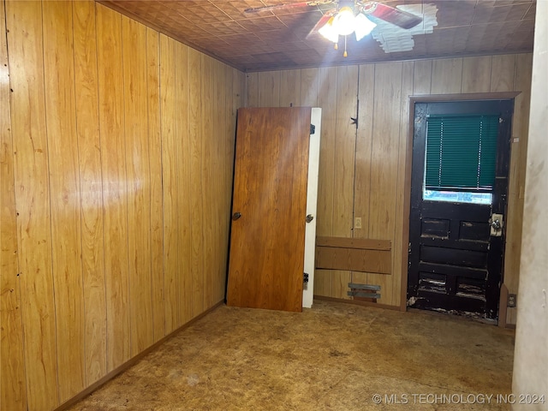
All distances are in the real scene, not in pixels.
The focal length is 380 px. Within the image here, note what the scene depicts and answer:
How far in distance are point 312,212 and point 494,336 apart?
1884 mm

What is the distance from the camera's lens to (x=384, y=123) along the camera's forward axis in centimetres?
366

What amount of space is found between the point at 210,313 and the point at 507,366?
246 centimetres

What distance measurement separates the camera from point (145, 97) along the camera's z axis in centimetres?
265

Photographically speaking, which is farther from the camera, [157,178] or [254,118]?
[254,118]

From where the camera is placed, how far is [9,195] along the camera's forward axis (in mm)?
1809

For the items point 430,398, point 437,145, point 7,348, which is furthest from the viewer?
point 437,145

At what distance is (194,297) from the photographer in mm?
3383

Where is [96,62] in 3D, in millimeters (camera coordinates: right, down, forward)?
(-1065, -859, 2254)

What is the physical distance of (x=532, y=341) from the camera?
3.21 ft

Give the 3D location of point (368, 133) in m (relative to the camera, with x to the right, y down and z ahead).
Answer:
(0.94, -0.72, 3.72)

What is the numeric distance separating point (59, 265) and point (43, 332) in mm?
357

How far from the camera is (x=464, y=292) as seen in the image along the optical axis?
11.7 feet

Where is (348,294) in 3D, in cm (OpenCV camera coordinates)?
(78, 92, 390)

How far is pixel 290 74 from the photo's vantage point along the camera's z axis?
3.94 metres

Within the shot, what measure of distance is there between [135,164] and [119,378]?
1.43m

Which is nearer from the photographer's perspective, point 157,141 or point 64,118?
point 64,118

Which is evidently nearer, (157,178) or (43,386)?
(43,386)

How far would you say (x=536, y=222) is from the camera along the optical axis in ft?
3.20

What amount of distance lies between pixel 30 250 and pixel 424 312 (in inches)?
131

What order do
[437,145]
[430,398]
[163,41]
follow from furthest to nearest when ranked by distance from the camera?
[437,145] > [163,41] > [430,398]

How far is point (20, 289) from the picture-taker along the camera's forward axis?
6.19 feet

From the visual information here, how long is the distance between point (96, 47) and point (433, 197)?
9.97ft
